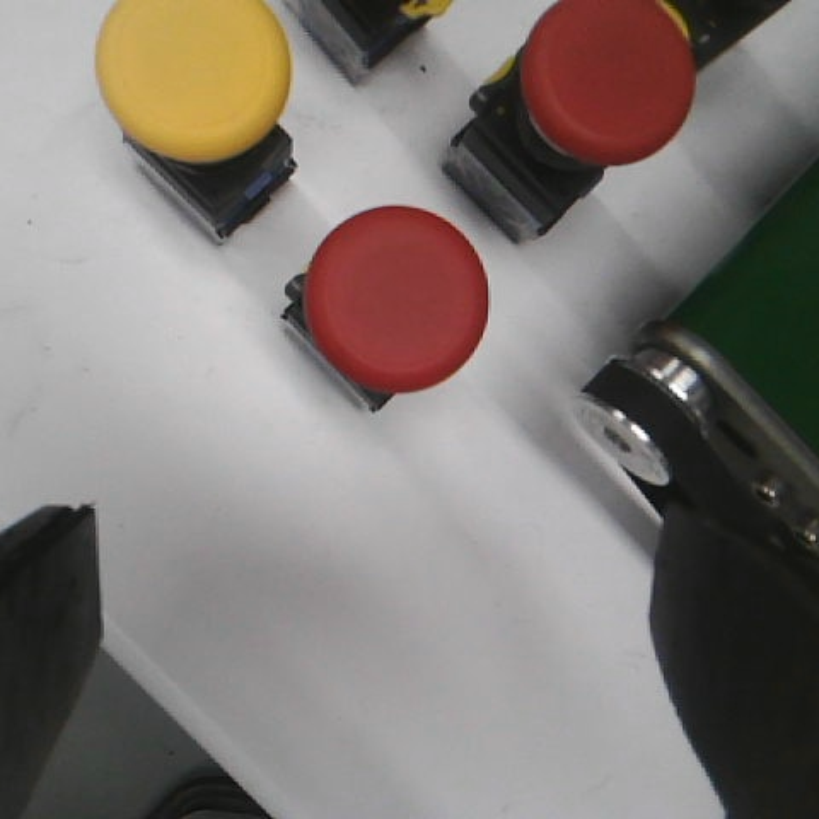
narrower than 0.7 inches, the red button at column 394, row 297?
Answer: No.
Estimate depth: the red button at column 394, row 297. I need it in inches. Round it.
Answer: 7 inches.
For the log: distance between the red button at column 394, row 297 and the yellow button at column 195, row 72, in inches? Round it.
Answer: 2 inches.
